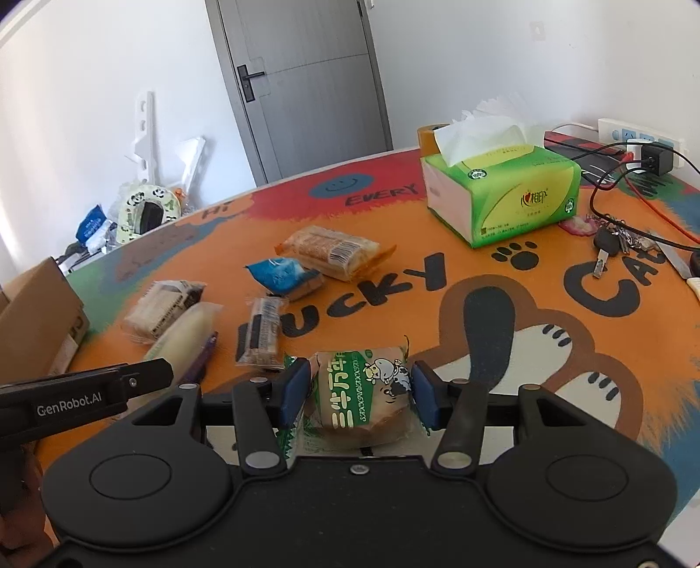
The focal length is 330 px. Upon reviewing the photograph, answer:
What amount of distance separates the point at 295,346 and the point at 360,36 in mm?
1930

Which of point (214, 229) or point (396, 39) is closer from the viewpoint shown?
point (214, 229)

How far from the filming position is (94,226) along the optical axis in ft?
5.020

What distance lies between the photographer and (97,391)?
0.107 meters

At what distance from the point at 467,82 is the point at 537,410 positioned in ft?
3.719

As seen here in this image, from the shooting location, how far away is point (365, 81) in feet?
5.331

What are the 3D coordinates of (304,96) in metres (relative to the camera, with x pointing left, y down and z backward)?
(0.310, -1.083, -1.597)

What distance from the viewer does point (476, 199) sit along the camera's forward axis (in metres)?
0.232

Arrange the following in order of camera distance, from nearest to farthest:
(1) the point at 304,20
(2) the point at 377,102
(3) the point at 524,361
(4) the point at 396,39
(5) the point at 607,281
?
(3) the point at 524,361
(5) the point at 607,281
(4) the point at 396,39
(1) the point at 304,20
(2) the point at 377,102

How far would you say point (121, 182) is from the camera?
1.524 m

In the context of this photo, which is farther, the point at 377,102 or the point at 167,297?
the point at 377,102

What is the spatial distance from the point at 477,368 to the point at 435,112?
4.273ft

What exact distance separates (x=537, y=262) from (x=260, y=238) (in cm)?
29.3

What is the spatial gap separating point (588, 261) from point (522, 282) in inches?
2.80

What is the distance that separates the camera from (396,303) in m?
0.230

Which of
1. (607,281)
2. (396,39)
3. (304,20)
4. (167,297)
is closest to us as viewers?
(607,281)

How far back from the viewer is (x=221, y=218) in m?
0.456

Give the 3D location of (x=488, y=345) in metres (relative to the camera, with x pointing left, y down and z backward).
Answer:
(-0.076, 0.034, -0.184)

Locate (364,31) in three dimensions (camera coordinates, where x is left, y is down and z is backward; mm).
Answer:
(-27, -1469, -1436)

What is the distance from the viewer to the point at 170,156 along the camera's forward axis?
1.551 meters

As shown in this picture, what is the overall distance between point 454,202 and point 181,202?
1644 mm

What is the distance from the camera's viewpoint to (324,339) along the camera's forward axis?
0.705 ft

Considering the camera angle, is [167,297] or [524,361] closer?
[524,361]
